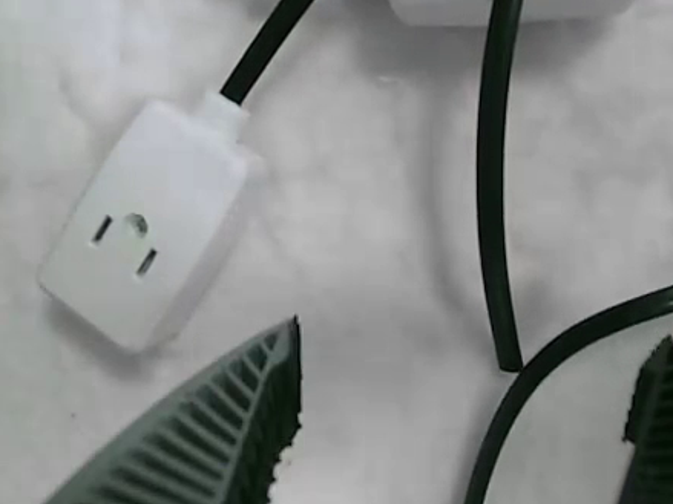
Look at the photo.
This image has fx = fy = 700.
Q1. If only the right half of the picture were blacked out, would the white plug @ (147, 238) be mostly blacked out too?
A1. No.

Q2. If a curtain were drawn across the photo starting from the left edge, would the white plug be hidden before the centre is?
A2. Yes.

